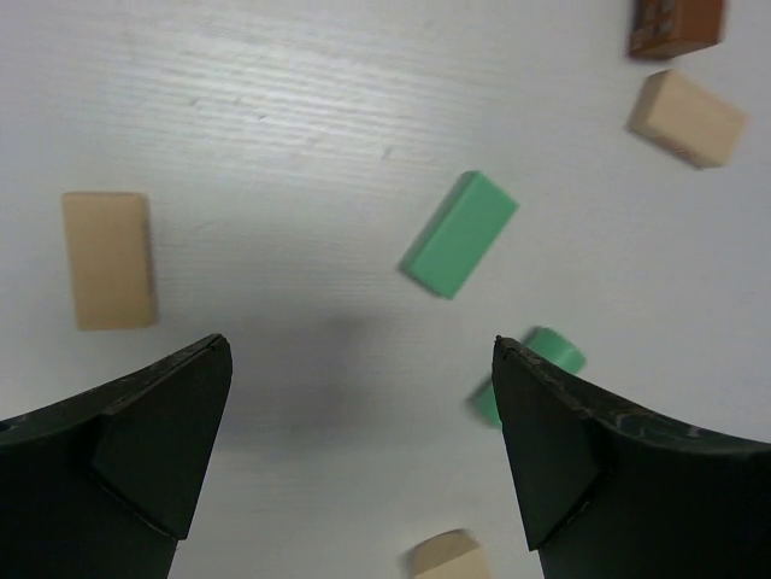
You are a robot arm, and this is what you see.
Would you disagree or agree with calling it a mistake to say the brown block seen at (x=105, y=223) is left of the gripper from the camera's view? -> disagree
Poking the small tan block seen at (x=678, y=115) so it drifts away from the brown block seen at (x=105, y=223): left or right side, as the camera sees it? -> left
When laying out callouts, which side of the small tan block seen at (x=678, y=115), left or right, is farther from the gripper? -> right
